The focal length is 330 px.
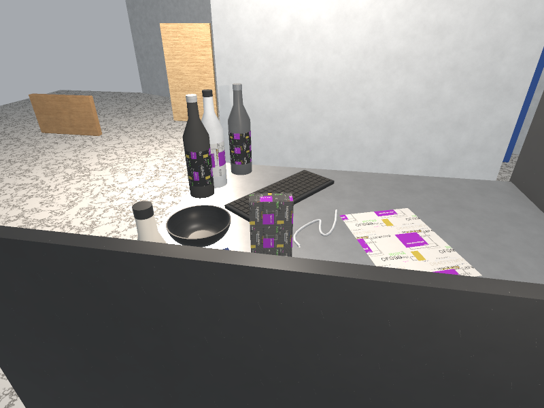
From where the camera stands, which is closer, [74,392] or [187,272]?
[187,272]

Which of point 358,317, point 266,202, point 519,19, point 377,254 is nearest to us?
point 358,317

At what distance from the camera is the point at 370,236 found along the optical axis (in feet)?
2.783

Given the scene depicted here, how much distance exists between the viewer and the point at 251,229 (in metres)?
0.689

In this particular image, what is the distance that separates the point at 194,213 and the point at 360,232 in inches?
17.12

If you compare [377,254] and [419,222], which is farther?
[419,222]

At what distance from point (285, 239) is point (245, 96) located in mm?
765

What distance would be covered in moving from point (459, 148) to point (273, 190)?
2.410 feet

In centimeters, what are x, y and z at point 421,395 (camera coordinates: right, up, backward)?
(15.8, -20.1, -35.1)

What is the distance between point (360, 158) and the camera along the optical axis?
4.330 feet

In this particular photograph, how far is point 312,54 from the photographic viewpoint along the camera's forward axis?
3.837ft

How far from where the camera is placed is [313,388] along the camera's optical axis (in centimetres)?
37.8

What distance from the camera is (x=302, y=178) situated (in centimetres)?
111.3

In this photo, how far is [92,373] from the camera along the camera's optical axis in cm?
44.6

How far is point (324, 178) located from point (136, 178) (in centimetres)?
192.0

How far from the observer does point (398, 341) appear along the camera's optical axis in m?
0.319

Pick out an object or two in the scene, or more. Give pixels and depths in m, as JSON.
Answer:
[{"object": "bottle", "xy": [215, 139], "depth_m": 1.013}, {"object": "box", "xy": [271, 223], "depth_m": 0.684}]

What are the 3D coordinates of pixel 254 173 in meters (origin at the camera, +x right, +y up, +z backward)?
(-0.062, 0.108, -1.190)
